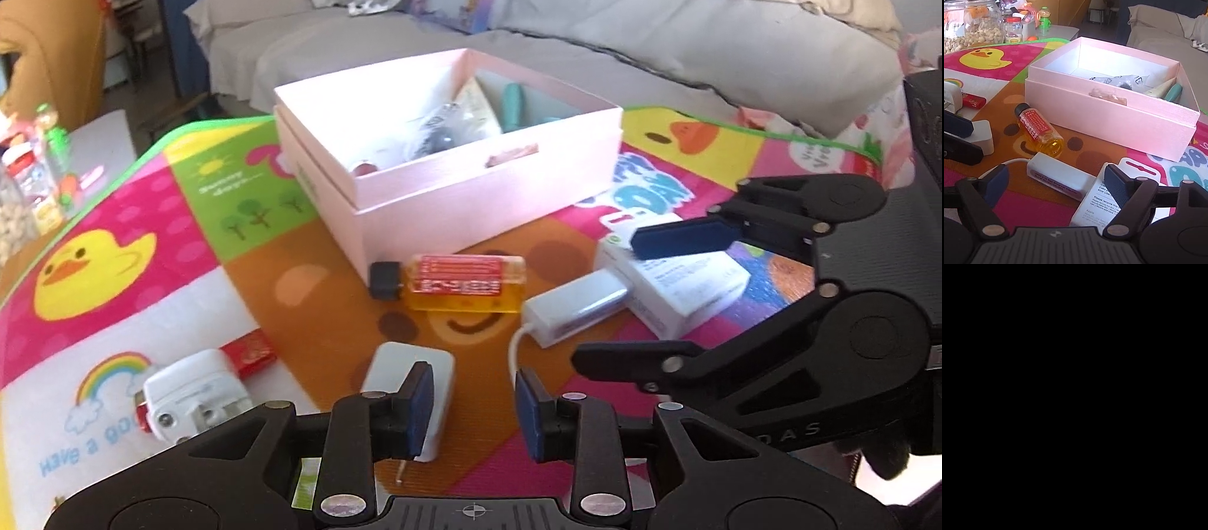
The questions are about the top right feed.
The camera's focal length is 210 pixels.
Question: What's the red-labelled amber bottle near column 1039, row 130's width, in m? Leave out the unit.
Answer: 0.026

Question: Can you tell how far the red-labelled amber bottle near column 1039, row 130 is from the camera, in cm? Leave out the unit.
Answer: 20.6

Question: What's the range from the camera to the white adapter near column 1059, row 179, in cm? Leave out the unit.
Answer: 17.0

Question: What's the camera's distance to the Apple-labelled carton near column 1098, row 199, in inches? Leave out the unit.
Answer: 5.7

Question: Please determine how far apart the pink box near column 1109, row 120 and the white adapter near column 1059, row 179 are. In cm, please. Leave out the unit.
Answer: 9.1

